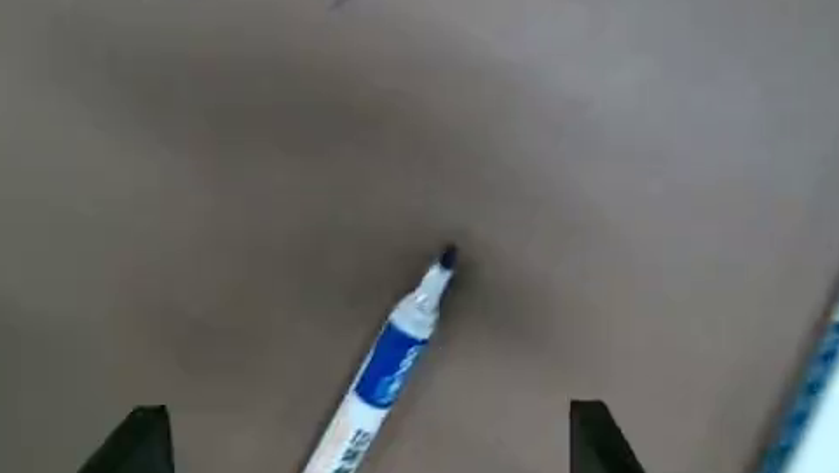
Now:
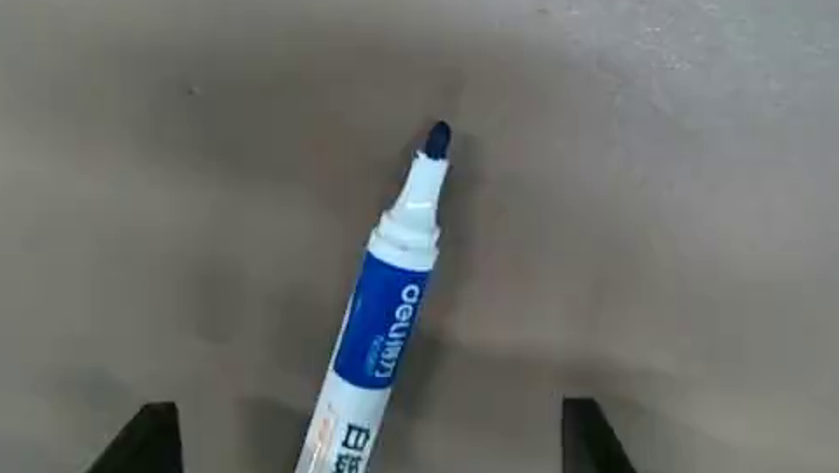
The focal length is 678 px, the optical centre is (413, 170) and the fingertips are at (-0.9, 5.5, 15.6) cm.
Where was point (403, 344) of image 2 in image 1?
[403, 383]
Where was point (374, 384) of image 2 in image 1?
[379, 405]
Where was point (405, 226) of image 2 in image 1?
[416, 308]
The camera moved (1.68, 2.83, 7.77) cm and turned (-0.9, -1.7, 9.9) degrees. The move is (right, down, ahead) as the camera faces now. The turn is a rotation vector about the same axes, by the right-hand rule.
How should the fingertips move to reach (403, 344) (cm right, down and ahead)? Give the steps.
Match in image 1: (403, 383)
Lens distortion: small
With the camera's turn undone = (403, 383) rotated by (0.9, 1.7, -9.9) degrees = (459, 368)
Shift in x = 459 - 403 = 56 px
Pixels from centre = 459 - 413 = 46 px
Depth = (focal length × move right - pixels from centre × move ahead) / shift = (678 × 1.68 - 46 × 7.77) / 56 = (1139.04 - 357.42) / 56 = 781.62 / 56 = 14.0 cm
Right of the camera = (x - centre x) × depth / focal length = (403 - 413) × 14.0 / 678 = -0.2 cm
Down from the camera = (y - centre y) × depth / focal length = (344 - 170) × 14.0 / 678 = 3.6 cm
From the fingertips = (right, down, depth) - fingertips = (-0.2, 3.6, 14.0) - (-0.9, 5.5, 15.6) = (0.7, -1.9, -1.6) cm
Between the fingers? no
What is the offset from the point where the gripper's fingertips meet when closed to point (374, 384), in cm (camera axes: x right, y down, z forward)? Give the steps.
Match in image 1: (379, 405)
Lens distortion: small
With the camera's turn undone = (379, 405) rotated by (0.9, 1.7, -9.9) degrees = (439, 394)
Shift in x = 439 - 374 = 65 px
Pixels from centre = 439 - 413 = 26 px
Depth = (focal length × move right - pixels from centre × move ahead) / shift = (678 × 1.68 - 26 × 7.77) / 65 = (1139.04 - 202.02) / 65 = 937.02 / 65 = 14.4 cm
Right of the camera = (x - centre x) × depth / focal length = (374 - 413) × 14.4 / 678 = -0.8 cm
Down from the camera = (y - centre y) × depth / focal length = (384 - 170) × 14.4 / 678 = 4.5 cm
From the fingertips = (right, down, depth) - fingertips = (-0.8, 4.5, 14.4) - (-0.9, 5.5, 15.6) = (0.1, -1.0, -1.2) cm
Between the fingers? maybe
